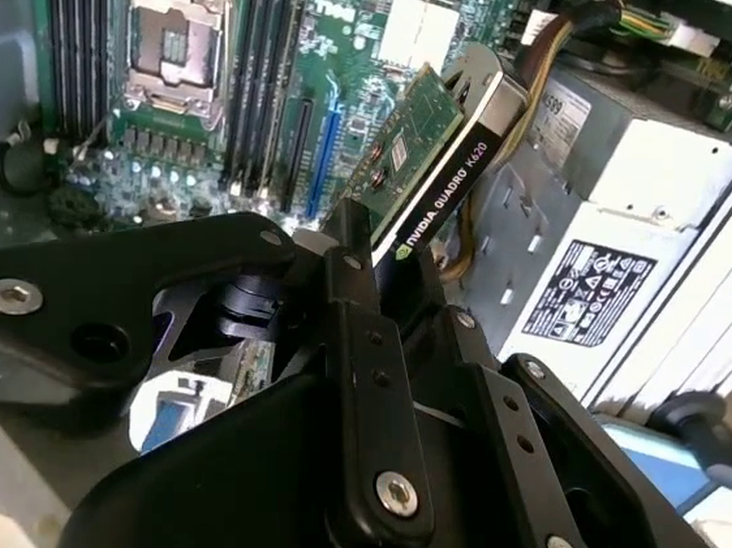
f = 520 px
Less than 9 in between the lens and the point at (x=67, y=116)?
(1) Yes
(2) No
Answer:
2
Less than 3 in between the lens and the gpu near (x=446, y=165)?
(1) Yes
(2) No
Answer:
2
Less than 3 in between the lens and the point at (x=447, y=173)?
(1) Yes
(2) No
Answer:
2
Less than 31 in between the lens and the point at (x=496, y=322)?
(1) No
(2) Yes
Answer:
2
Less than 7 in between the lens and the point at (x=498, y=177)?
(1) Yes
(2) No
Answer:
2
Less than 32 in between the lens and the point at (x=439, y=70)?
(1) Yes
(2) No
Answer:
1
